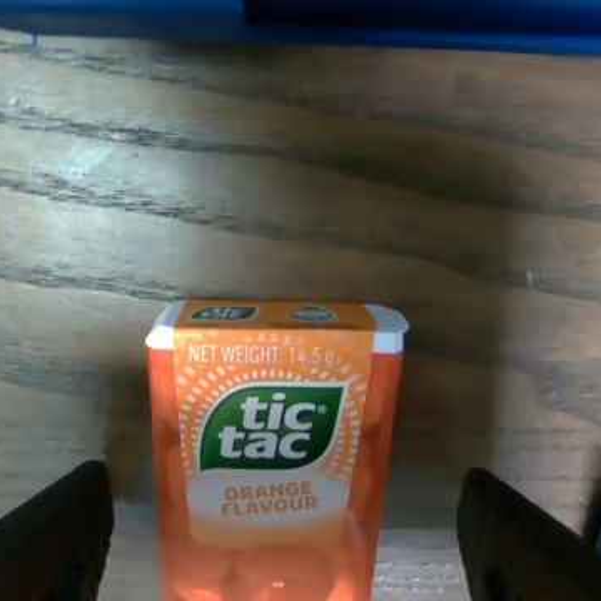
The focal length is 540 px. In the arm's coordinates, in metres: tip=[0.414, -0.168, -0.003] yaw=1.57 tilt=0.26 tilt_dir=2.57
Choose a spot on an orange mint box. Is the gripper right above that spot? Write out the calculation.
Orange mint box: at (272, 451)
Spot straight below the gripper: (275, 502)
Offset right in the picture ≈ -0.002 m
Offset up in the picture ≈ 0.017 m
Picture right, in the arm's axes = (cos(yaw), sin(yaw)) = (cos(1.57), sin(1.57)) = (0.001, 1.000)
Picture up, in the arm's axes = (-sin(yaw), cos(yaw)) = (-1.000, 0.001)
Move = offset right * picture right + offset up * picture up = -0.002 * (0.001, 1.000) + 0.017 * (-1.000, 0.001) = (-0.017, -0.002) m
Goal = tip + move = (0.414, -0.168) + (-0.017, -0.002) = (0.397, -0.170) m
Length of the move = sqrt((-0.017)^2 + (-0.002)^2) = 0.017 m
Lined up (within 0.02 m)? 0.017 < 0.02, so yes
